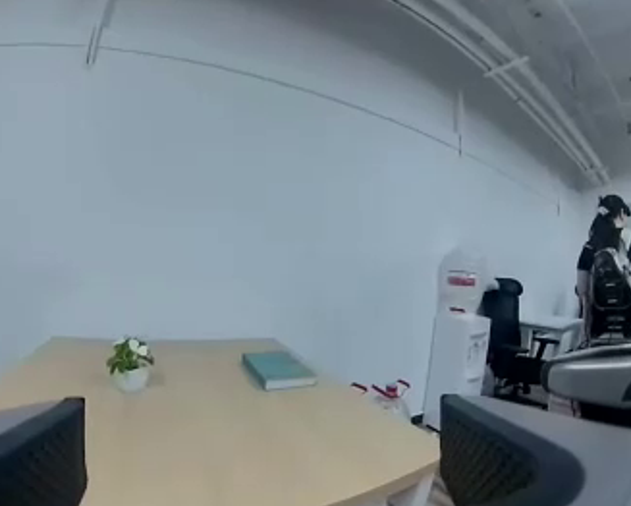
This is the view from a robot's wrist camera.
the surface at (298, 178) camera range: 1513 mm
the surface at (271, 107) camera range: 1446 mm
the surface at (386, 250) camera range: 1823 mm
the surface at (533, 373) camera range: 2054 mm
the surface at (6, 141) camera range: 801 mm
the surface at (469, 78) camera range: 2482 mm
